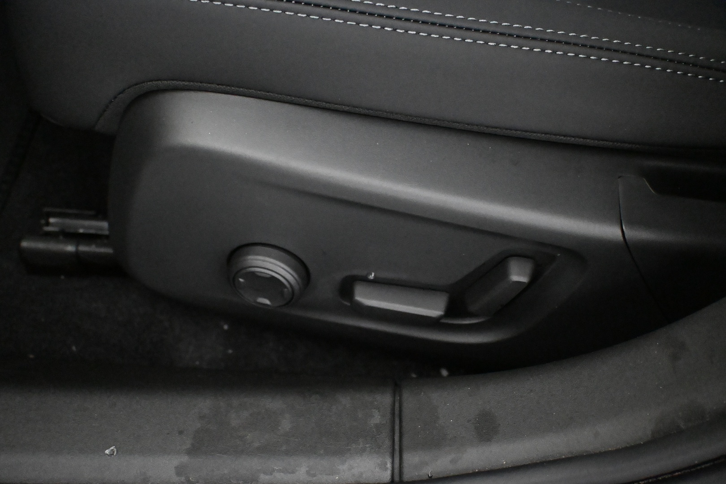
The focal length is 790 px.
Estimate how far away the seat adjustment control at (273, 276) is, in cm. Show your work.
Opposite edges: (229, 276), (307, 276)
Physical size ≈ 4.9 cm
Size in the image = 307 - 229 = 78 px
Distance = focal length · physical size / size in the image = 790 · 4.9 / 78 = 49.6 cm
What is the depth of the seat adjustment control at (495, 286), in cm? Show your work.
Opposite edges: (468, 311), (532, 259)
Physical size ≈ 5.1 cm
Size in the image = √((532 - 468)² + (311 - 259)²) = 82 px
Distance = focal length · physical size / size in the image = 790 · 5.1 / 82 = 49.1 cm
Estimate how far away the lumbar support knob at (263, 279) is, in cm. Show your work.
Opposite edges: (229, 275), (307, 275)
Physical size ≈ 4.9 cm
Size in the image = 307 - 229 = 78 px
Distance = focal length · physical size / size in the image = 790 · 4.9 / 78 = 49.6 cm
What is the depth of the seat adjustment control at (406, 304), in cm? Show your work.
Opposite edges: (351, 296), (446, 308)
Physical size ≈ 6.2 cm
Size in the image = √((446 - 351)² + (308 - 296)²) = 96 px
Distance = focal length · physical size / size in the image = 790 · 6.2 / 96 = 51.0 cm
